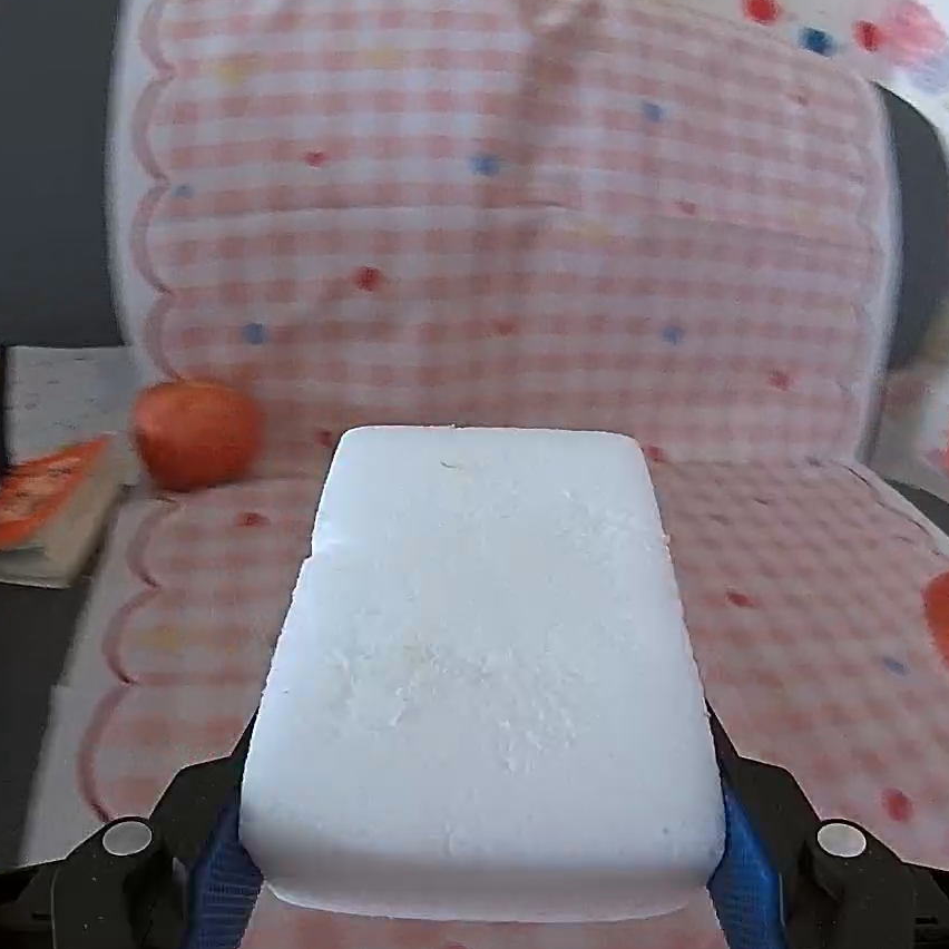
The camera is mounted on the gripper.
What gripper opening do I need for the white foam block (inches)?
2.6 inches

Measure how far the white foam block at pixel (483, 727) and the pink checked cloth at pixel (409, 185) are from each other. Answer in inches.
13.9 inches

